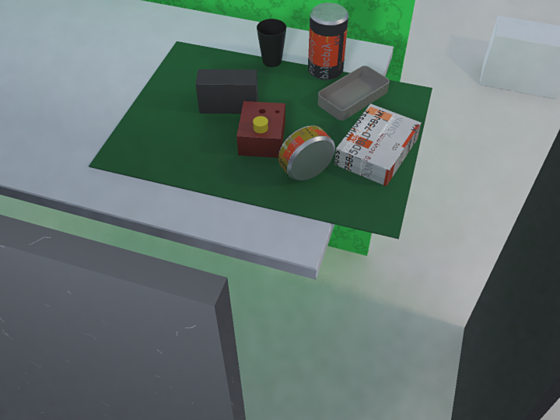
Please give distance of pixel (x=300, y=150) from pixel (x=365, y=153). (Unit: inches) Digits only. 4.4
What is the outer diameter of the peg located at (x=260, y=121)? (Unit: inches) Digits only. 0.9
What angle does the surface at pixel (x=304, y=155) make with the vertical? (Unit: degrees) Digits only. 0
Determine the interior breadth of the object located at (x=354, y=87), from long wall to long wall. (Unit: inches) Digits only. 2.4
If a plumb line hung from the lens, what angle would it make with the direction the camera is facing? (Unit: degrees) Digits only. 40
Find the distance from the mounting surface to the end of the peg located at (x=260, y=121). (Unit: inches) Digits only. 0.6
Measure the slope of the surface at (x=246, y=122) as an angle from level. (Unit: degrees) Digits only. 0
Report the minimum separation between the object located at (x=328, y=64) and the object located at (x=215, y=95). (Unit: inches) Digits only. 4.5
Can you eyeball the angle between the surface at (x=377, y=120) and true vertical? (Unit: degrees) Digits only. 90
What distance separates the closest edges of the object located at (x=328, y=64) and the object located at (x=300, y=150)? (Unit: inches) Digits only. 7.6
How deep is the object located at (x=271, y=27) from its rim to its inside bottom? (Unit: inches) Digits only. 2.8
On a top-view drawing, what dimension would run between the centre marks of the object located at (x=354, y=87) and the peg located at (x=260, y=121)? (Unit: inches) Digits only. 8.0
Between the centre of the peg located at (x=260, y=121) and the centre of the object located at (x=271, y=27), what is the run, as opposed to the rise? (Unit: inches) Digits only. 9.2
